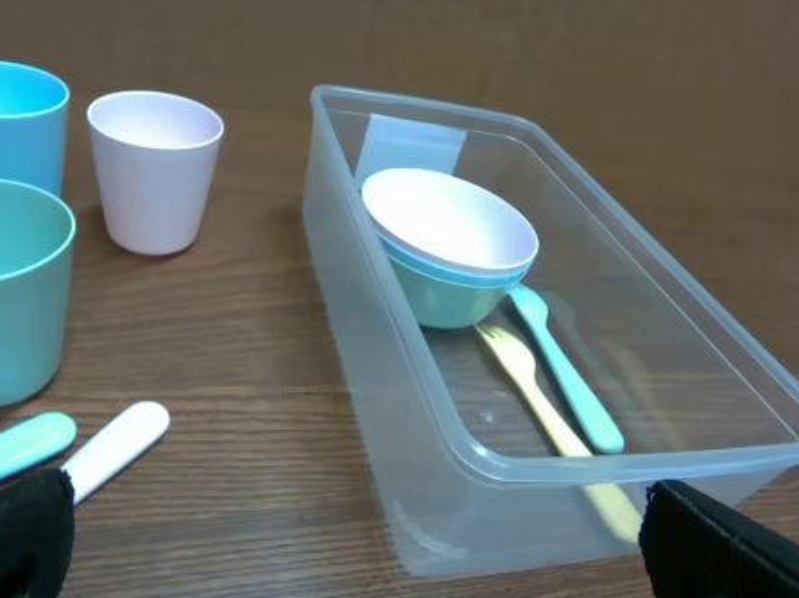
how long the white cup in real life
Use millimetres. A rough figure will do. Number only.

101

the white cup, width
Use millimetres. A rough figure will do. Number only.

64

